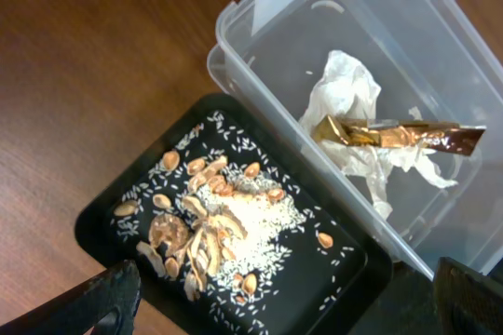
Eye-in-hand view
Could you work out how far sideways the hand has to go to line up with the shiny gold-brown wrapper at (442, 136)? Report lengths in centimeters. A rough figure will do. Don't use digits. Right by fifteen centimetres.
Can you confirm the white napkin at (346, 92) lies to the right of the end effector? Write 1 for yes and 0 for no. 1
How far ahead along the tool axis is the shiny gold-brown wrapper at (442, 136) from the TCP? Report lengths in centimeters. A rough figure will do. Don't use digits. Twenty-one centimetres.
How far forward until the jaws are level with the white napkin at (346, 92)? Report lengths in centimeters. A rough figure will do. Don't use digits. Twenty-six centimetres.
